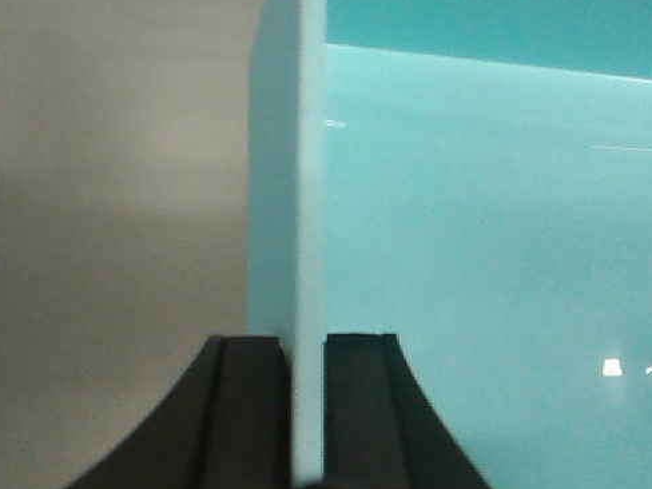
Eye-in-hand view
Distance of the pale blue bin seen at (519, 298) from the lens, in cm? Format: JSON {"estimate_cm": 22.1}
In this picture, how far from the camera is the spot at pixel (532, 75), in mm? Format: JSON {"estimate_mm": 235}
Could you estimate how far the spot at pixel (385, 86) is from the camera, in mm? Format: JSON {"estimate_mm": 224}
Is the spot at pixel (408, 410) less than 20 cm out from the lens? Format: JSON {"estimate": true}
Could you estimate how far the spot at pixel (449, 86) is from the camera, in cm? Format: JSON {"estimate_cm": 22.7}
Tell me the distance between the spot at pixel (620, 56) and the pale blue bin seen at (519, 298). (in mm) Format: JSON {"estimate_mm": 94}
